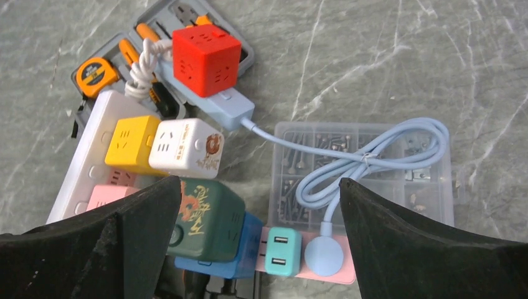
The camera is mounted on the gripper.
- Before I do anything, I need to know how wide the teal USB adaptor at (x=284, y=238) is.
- 3.1 cm
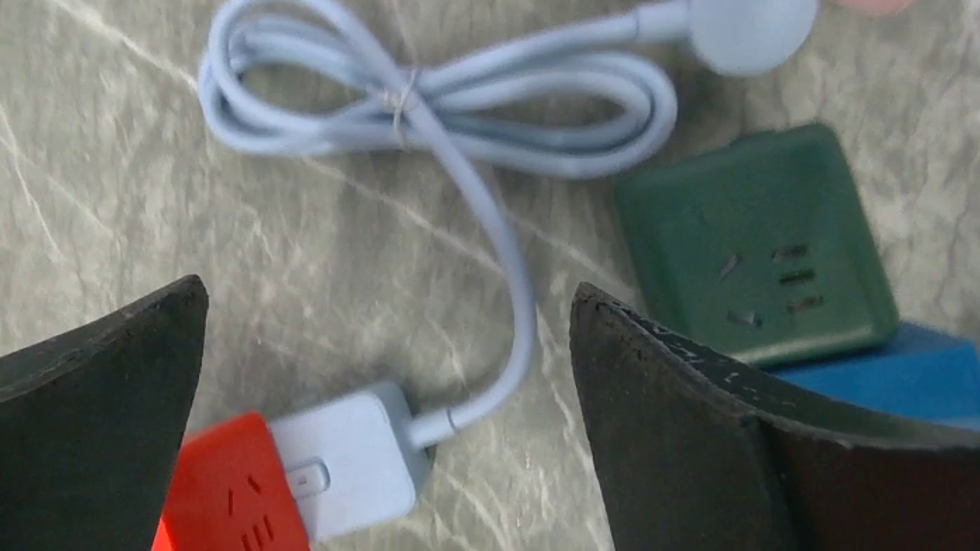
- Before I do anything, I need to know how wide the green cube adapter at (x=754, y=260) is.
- 5.6 cm
